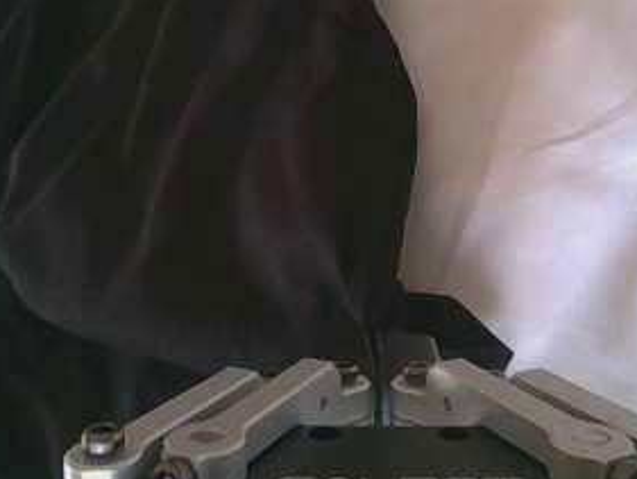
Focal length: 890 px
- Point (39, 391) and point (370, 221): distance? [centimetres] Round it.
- 15cm
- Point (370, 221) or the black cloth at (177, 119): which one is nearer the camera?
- point (370, 221)
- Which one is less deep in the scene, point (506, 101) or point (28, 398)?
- point (506, 101)
